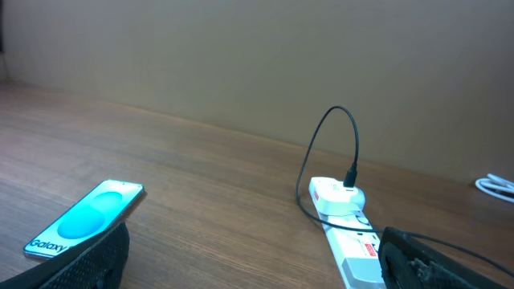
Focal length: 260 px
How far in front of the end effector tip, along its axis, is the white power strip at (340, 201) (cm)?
21.8 cm forward.
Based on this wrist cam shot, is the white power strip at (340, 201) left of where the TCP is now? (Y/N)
N.
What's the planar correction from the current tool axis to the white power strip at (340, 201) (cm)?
It's 11.5 cm right and 14.6 cm down in the gripper's frame.
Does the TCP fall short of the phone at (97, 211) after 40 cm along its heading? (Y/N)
N.
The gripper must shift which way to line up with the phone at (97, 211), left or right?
For the phone at (97, 211), it's left.
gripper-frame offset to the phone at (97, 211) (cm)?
The hand-frame displacement from the fingertips to the phone at (97, 211) is 21.0 cm left, 15.3 cm down and 20.1 cm forward.
